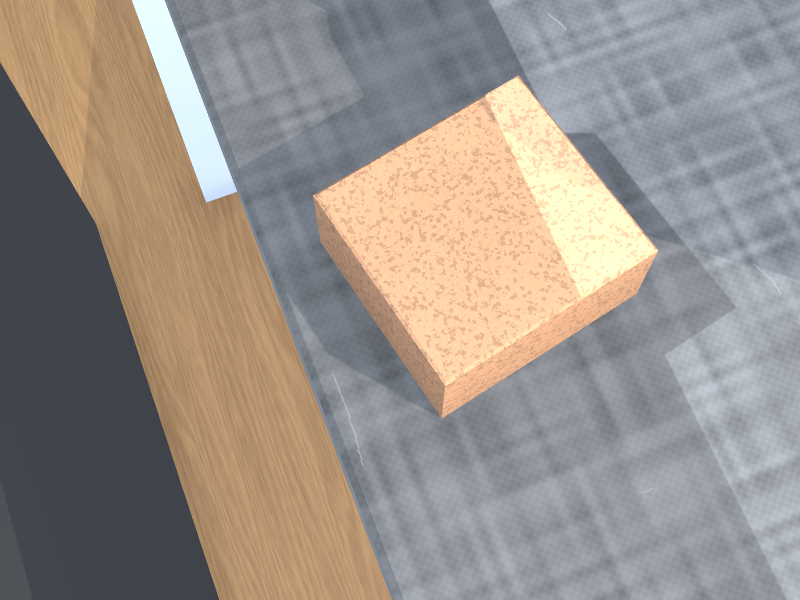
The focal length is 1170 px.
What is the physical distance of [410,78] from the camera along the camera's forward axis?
34.5 cm

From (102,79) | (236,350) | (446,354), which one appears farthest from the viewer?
(102,79)

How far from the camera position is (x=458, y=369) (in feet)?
0.918

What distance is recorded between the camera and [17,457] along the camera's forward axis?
53.5 cm

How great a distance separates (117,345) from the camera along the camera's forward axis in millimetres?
1071

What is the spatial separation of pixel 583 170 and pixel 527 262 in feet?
0.097

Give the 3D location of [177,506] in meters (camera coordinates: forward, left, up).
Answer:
(1.077, 0.205, -0.190)

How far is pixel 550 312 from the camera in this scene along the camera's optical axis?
0.934 feet

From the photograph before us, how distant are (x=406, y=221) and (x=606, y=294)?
54mm

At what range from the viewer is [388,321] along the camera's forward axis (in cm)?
29.9

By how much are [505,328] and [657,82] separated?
0.106m

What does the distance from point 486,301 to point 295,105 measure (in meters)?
0.095

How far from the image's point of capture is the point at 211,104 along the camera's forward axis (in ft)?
1.124

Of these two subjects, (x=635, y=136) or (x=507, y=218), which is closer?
(x=507, y=218)

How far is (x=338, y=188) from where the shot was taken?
0.297 m

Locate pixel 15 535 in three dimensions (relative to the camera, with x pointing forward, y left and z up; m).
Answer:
(0.483, 0.159, -0.097)

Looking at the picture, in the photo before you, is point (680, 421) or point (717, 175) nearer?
point (680, 421)
